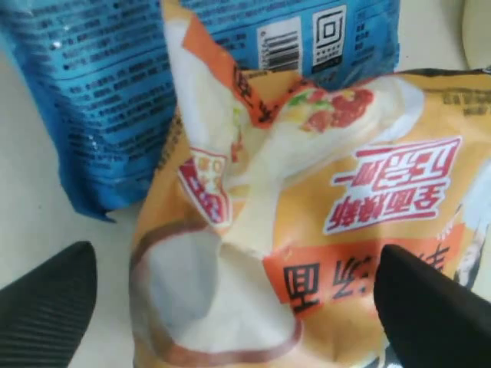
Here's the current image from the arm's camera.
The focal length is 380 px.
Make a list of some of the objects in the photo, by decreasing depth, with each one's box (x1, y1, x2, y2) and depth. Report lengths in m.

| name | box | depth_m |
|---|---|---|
| beige round object | [463, 0, 491, 69] | 0.207 |
| blue plastic packet | [0, 0, 400, 219] | 0.103 |
| orange snack bag | [130, 3, 491, 368] | 0.098 |

